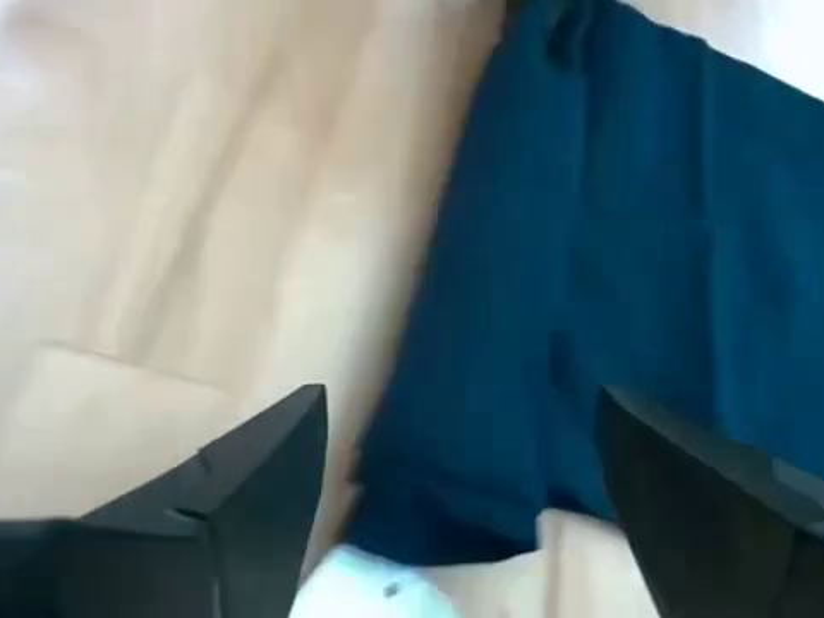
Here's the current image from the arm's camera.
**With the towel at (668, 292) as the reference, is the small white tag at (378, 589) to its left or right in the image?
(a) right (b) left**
(b)

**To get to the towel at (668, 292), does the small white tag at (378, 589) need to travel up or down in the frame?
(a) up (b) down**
(a)

